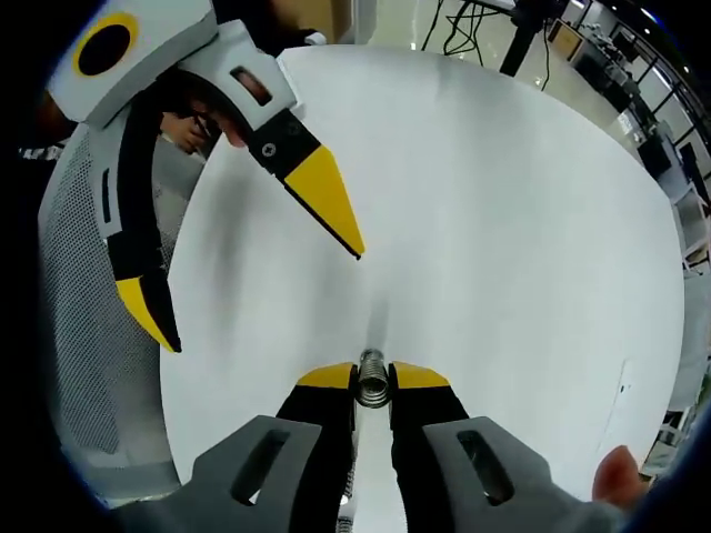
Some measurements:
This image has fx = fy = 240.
1. Say the depth of the point at column 220, row 245.
Depth: 17.9 cm.
2. What is the depth value of the point at column 182, row 227?
Its depth is about 18.4 cm.
3. Tell me how much more distant the point at column 501, row 88 is than the point at column 354, row 278.
5.9 cm more distance.
